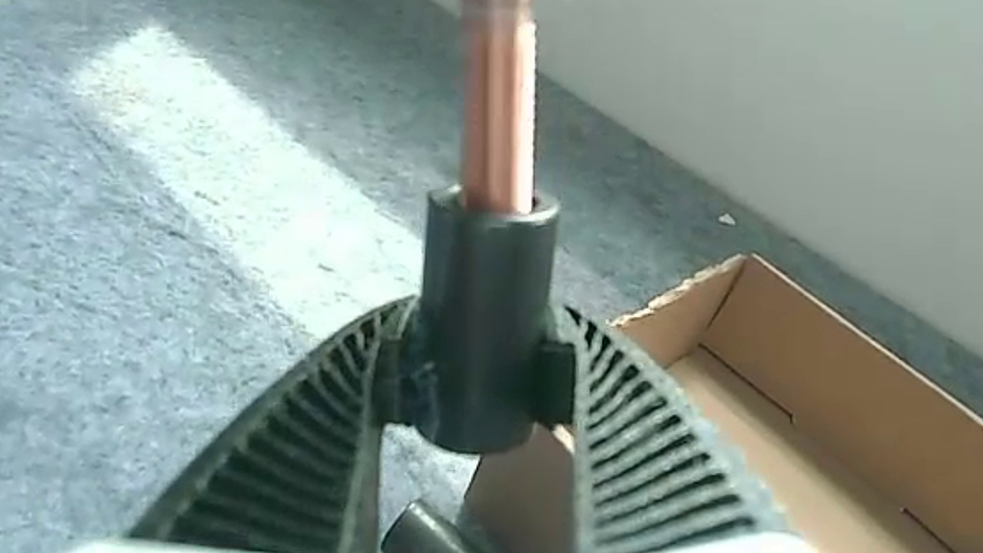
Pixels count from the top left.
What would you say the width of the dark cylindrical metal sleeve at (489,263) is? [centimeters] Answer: 1.8 cm
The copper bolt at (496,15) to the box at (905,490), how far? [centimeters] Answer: 29.1 cm
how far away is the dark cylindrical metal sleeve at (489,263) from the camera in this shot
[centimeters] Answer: 10.8 cm
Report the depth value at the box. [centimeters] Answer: 30.8 cm
